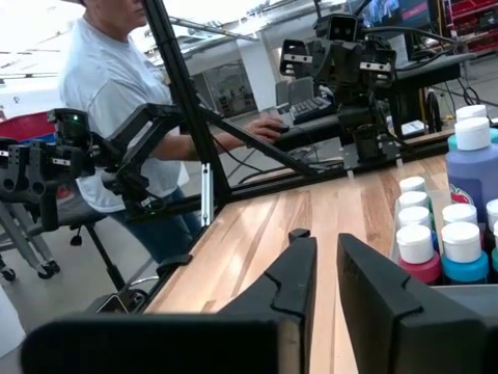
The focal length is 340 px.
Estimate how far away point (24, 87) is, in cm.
385.5
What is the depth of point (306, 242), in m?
0.097
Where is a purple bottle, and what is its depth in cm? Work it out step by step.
Pixel: (476, 162)
Endpoints: (472, 119), (484, 227)
Span in pixels = √((484 - 472)² + (227 - 119)²) = 109 px
Physical span ≈ 9.5 cm
Depth = focal length · physical span / span in pixels = 340 · 9.5 / 109 = 29.6 cm
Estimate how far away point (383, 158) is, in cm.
73.9
